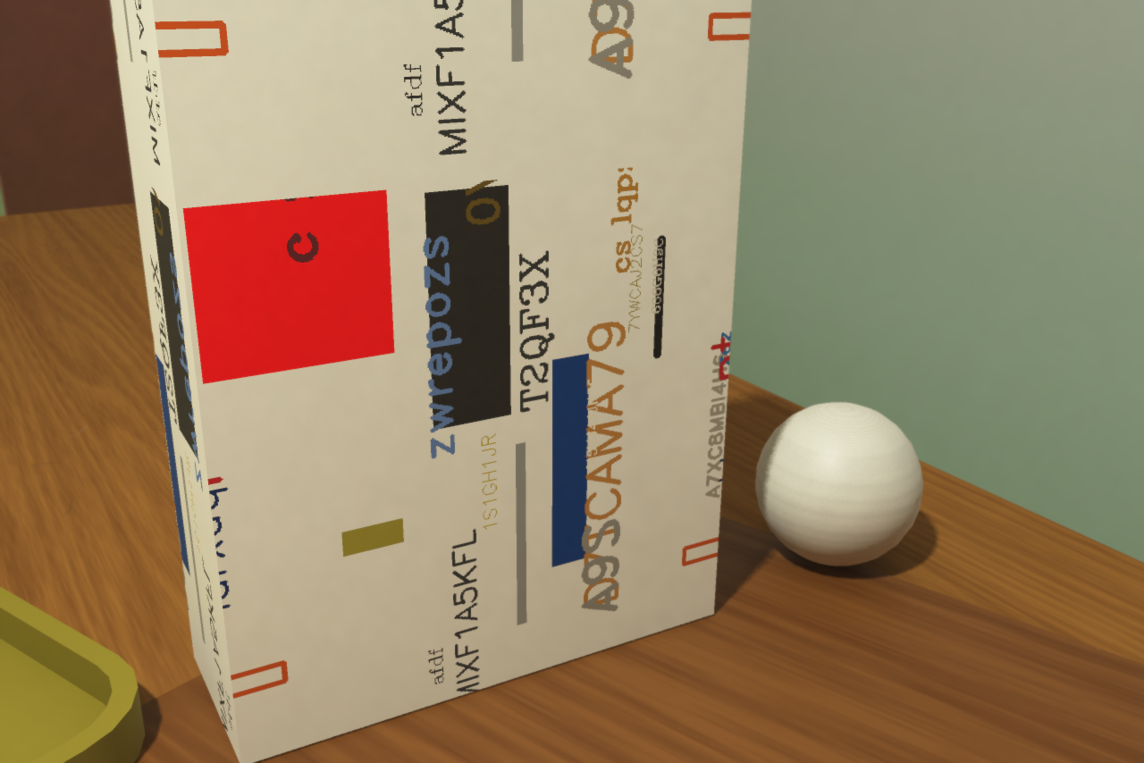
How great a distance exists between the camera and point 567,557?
0.326 m

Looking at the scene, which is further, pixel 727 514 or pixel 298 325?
pixel 727 514

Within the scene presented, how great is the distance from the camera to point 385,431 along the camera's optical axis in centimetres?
28.3

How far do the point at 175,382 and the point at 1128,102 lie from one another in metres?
0.548

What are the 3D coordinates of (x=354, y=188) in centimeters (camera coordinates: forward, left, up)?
(25.9, 5.0, 4.5)

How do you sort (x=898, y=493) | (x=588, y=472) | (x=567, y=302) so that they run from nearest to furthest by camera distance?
(x=567, y=302), (x=588, y=472), (x=898, y=493)

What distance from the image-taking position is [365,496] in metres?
0.286

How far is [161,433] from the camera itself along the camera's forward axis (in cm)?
50.0

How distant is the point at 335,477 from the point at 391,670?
2.44 inches

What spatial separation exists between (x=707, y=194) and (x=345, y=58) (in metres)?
0.109

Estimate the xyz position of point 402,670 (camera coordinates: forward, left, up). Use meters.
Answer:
(0.309, 0.047, -0.080)

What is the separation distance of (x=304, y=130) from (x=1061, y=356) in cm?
56.1

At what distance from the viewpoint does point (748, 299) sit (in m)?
0.918

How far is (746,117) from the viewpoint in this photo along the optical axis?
2.888 feet

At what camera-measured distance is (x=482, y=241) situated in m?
0.280

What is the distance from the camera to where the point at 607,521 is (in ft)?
1.079

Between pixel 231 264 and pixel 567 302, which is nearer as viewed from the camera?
pixel 231 264
